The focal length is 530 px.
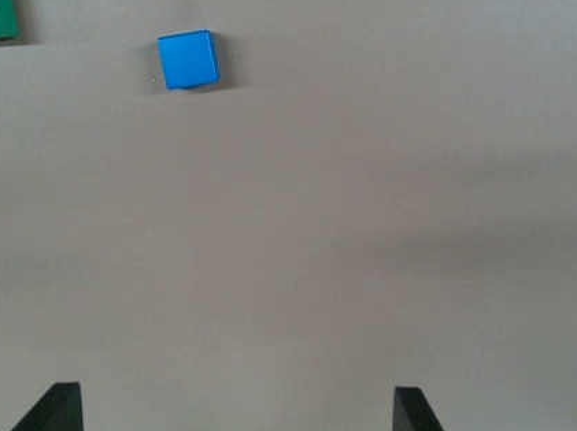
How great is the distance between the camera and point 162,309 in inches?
24.99

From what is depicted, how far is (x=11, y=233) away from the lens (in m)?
0.600

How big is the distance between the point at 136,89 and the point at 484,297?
46.8 cm

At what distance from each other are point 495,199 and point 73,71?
48.2 centimetres

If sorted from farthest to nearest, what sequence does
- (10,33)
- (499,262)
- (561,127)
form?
(499,262) > (561,127) > (10,33)

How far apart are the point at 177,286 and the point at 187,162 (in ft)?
0.496

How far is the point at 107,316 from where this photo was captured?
63.5 cm

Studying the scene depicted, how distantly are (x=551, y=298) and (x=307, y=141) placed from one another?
355 mm

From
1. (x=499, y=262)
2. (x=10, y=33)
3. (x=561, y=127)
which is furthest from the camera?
(x=499, y=262)

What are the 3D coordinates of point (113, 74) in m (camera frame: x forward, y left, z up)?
(0.549, 0.184, 0.148)

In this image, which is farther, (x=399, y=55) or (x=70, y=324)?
(x=70, y=324)

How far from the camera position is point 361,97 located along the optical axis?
56.5 cm

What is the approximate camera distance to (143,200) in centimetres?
59.2

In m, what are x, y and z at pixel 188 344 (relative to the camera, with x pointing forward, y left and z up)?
(0.650, 0.123, -0.158)

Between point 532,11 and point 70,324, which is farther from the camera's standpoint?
point 70,324

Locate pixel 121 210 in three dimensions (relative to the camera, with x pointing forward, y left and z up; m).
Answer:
(0.595, 0.189, 0.006)

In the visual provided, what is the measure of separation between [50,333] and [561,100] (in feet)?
2.123

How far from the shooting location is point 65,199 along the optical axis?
0.589 meters

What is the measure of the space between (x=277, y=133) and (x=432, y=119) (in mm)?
168

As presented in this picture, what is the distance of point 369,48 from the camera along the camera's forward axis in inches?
21.66

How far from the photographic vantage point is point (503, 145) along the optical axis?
586mm

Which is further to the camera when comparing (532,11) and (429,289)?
(429,289)

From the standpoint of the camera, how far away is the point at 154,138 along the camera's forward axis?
0.572 meters
